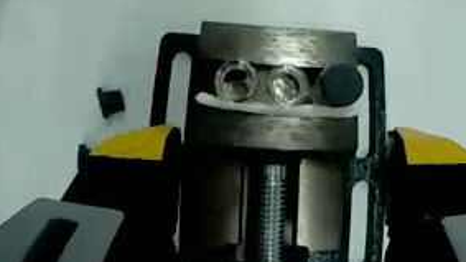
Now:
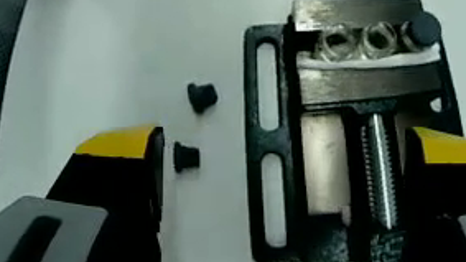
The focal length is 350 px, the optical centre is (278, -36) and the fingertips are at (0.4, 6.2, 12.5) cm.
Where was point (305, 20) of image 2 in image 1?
[210, 47]
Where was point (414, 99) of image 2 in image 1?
[321, 154]
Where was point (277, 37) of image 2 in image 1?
[193, 50]
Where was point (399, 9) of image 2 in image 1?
[325, 46]
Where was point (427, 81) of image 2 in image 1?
[338, 139]
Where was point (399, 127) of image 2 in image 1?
[303, 178]
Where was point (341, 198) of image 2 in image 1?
[231, 237]
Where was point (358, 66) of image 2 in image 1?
[258, 111]
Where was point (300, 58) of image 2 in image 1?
[196, 90]
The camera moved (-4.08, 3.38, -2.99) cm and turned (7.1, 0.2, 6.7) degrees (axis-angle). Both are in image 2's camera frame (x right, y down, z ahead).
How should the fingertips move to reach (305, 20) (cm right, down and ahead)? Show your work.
In image 1: (210, 47)
Lens distortion: small
Corrected for the turn = (210, 47) rotated by (-7.1, -0.2, -6.7) degrees = (219, 102)
Disparity in x = 219 - 305 = -86 px
Pixels from centre = 219 - 278 = -59 px
Depth = (focal length · move right - pixels from centre · move ahead) / disparity = (350 · (-4.08) - (-59) · (-2.99)) / (-86) = (-1428 - 176.41) / (-86) = -1604.41 / (-86) = 18.7 cm
Right of the camera = (x - centre x) · depth / focal length = (305 - 278) · 18.7 / 350 = 1.4 cm
Down from the camera = (y - centre y) · depth / focal length = (20 - (-36)) · 18.7 / 350 = 3.0 cm
From the fingertips = (right, down, depth) - fingertips = (1.4, 3.0, 18.7) - (0.4, 6.2, 12.5) = (1.0, -3.2, 6.2) cm
Between the fingers? no
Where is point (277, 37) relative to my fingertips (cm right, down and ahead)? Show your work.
In image 1: (193, 50)
Lens distortion: small
Corrected for the turn = (193, 50) rotated by (-7.1, -0.2, -6.7) degrees = (202, 108)
Disparity in x = 202 - 277 = -75 px
Pixels from centre = 202 - 278 = -76 px
Depth = (focal length · move right - pixels from centre · move ahead) / disparity = (350 · (-4.08) - (-76) · (-2.99)) / (-75) = (-1428 - 227.24) / (-75) = -1655.24 / (-75) = 22.1 cm
Right of the camera = (x - centre x) · depth / focal length = (277 - 278) · 22.1 / 350 = -0.1 cm
Down from the camera = (y - centre y) · depth / focal length = (37 - (-36)) · 22.1 / 350 = 4.6 cm
From the fingertips = (right, down, depth) - fingertips = (-0.1, 4.6, 22.1) - (0.4, 6.2, 12.5) = (-0.5, -1.6, 9.6) cm
Between the fingers? no
